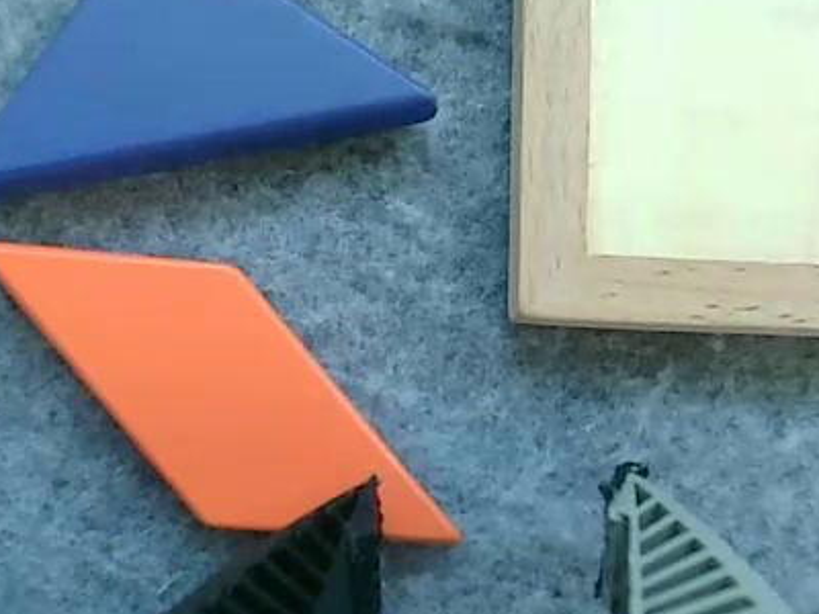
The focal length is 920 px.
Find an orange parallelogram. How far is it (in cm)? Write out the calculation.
Pixel: (211, 377)
Endpoints: (143, 456), (292, 330)
Apparent size = √((292 - 143)² + (456 - 330)²) = 195 px
Physical size ≈ 2.5 cm
Distance from the camera = focal length · physical size / apparent size = 920 · 2.5 / 195 = 11.8 cm
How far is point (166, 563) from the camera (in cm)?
12.8
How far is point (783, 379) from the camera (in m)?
0.138
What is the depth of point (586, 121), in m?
0.129
